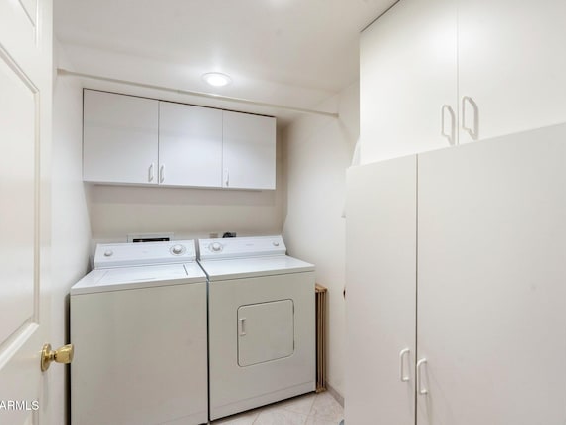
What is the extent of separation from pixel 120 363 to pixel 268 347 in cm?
96

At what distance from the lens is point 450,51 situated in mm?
1050

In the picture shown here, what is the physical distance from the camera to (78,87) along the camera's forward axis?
198cm

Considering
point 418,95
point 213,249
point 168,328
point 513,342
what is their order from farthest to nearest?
point 213,249 > point 168,328 > point 418,95 > point 513,342

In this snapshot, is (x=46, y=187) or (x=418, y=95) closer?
(x=46, y=187)

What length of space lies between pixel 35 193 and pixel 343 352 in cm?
207

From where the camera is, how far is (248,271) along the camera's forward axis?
2.08 meters

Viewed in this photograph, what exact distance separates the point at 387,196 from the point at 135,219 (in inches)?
88.8

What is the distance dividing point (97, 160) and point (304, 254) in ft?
6.16

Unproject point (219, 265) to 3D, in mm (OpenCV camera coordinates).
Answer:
(-524, 435, 2345)

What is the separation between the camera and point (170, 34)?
1.51 m

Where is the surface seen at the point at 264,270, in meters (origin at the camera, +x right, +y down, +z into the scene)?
(-0.14, 0.43, 2.13)

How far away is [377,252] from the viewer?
1.26 metres

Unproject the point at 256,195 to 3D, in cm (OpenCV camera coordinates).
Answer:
(-29, -18, 306)

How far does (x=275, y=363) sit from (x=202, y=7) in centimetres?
227

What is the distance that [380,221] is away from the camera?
1.24 m

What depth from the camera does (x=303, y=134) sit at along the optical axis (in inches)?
108

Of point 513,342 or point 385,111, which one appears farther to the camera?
point 385,111

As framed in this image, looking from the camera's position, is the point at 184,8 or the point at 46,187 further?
the point at 184,8

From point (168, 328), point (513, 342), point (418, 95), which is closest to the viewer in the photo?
point (513, 342)

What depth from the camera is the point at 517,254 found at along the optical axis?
2.59 feet

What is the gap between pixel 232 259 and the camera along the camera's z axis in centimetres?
264

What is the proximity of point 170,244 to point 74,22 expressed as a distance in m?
1.65
